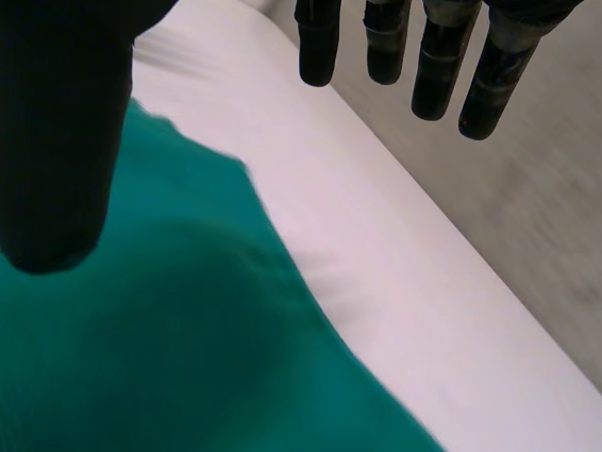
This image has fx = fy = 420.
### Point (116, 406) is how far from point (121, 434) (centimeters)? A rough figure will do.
1 cm

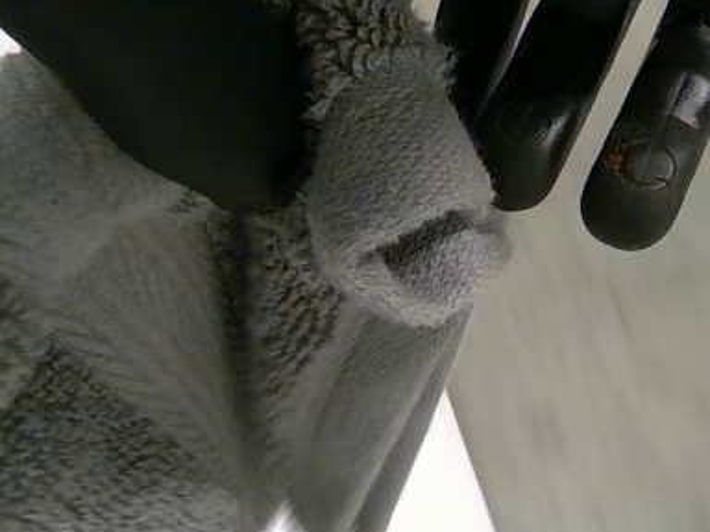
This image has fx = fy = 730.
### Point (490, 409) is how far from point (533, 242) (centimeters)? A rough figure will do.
15 cm

